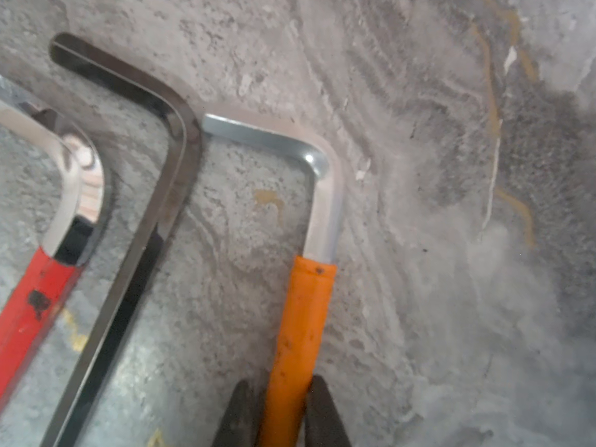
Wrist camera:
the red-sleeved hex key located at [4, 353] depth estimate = 8.6 centimetres
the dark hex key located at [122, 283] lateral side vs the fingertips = Left
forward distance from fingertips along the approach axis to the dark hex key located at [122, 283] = 1.4 centimetres
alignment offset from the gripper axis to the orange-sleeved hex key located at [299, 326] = Right by 0.8 centimetres and up by 2.1 centimetres
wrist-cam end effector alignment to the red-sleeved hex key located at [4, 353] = Left by 6.6 centimetres and up by 1.7 centimetres
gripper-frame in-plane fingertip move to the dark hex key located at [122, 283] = Left by 4.0 centimetres and up by 2.6 centimetres
